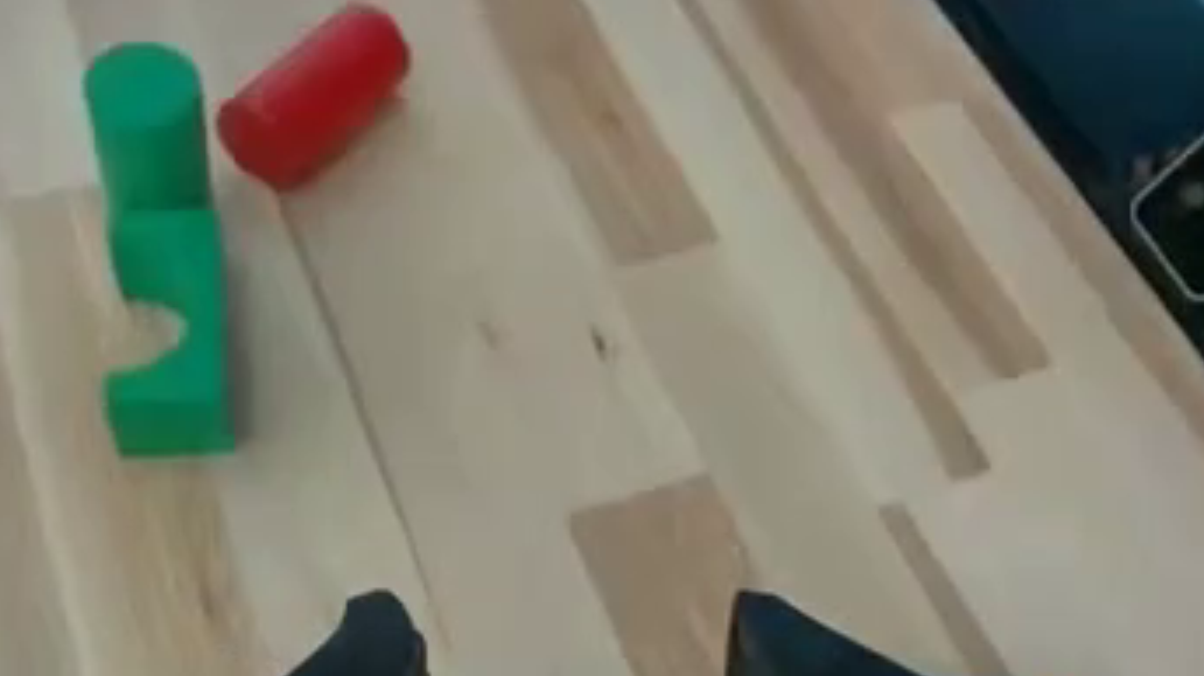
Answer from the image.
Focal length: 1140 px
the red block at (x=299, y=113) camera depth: 34 centimetres
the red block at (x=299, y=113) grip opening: 3 centimetres
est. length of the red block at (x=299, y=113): 7 centimetres
